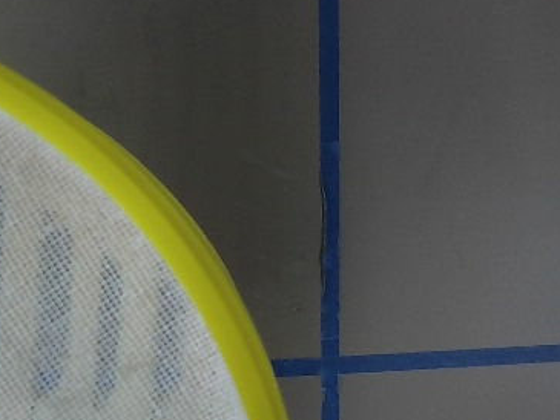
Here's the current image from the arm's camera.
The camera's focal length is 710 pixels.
(1) How far is it from the spot at pixel (227, 351) over to the spot at pixel (240, 394) (millimetres)? Digits only.
Solution: 9
(2) How far is it from the spot at pixel (102, 380) over to the spot at pixel (550, 207) (millimetres)? Digits only.
Solution: 299
(3) How far is it from the spot at pixel (283, 387) over to the spot at pixel (419, 224) (millimetres)? Digits only.
Solution: 112
(4) Identify whichever of the spot at pixel (419, 224) and the spot at pixel (240, 394) lies farther from the camera.
Solution: spot at pixel (419, 224)
(5) Along the viewing direction, how far away is the spot at pixel (102, 380) (millimetres)? Digits only.
Solution: 155
(6) Tell me the distance between the camera and the spot at pixel (227, 351). In millimetres, please. Digits only.
Solution: 134
(7) Determine whether the spot at pixel (361, 308) is located at a distance greater than 600 mm from the camera. Yes or no?
Solution: no
(8) What is the depth value of the spot at pixel (550, 207) (millimetres)? Digits only.
Solution: 388
